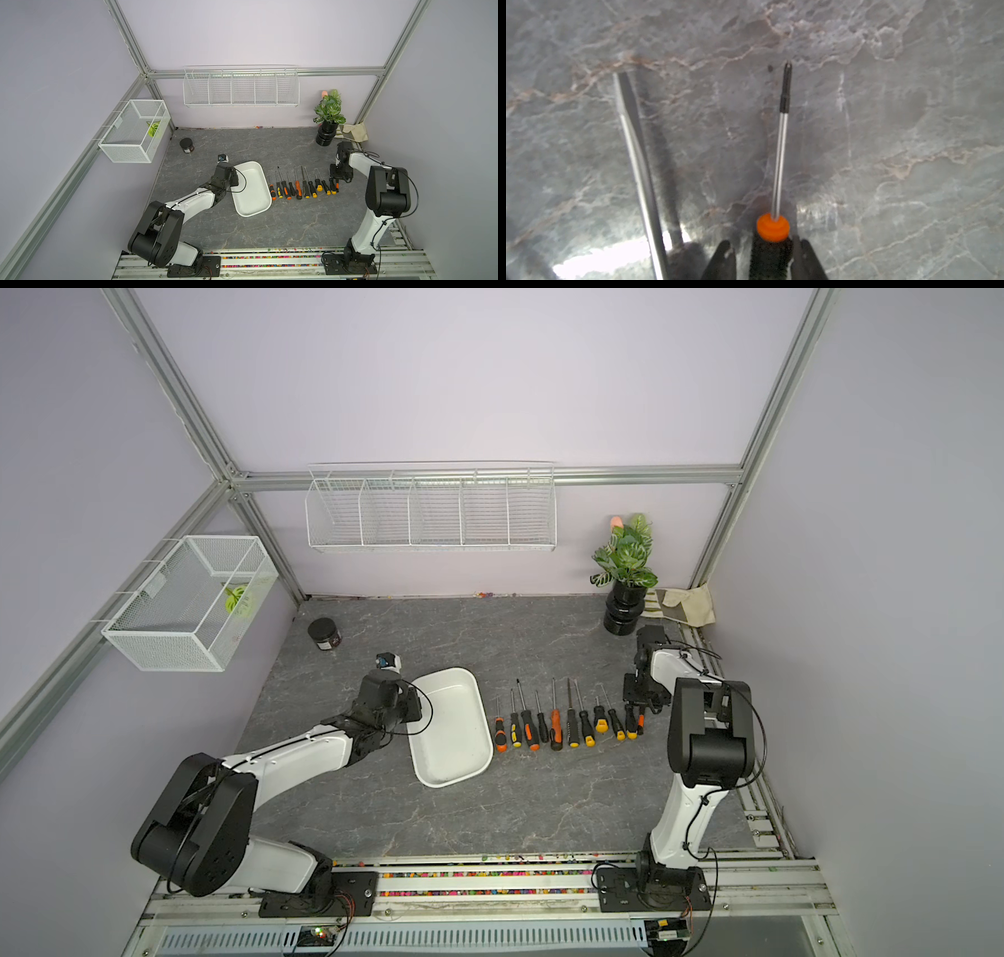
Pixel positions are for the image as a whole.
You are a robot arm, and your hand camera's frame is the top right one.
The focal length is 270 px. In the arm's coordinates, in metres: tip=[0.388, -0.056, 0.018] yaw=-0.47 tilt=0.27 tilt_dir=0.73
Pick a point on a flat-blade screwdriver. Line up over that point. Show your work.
Flat-blade screwdriver: at (640, 170)
Spot straight below the gripper: (762, 259)
Offset right in the image: about -0.040 m
Offset up in the image: about 0.032 m
Image right, in the arm's axes = (cos(yaw), sin(yaw)) = (cos(-0.47), sin(-0.47)) = (0.892, -0.453)
Image up, in the arm's axes = (-sin(yaw), cos(yaw)) = (0.453, 0.892)
Move = offset right * image right + offset up * image up = -0.040 * (0.892, -0.453) + 0.032 * (0.453, 0.892) = (-0.021, 0.047) m
Target = tip + move = (0.388, -0.056) + (-0.021, 0.047) = (0.367, -0.009) m
Length of the move = sqrt((-0.021)^2 + 0.047^2) = 0.051 m
Lined up before moving (within 0.02 m)? 0.051 >= 0.02, so no
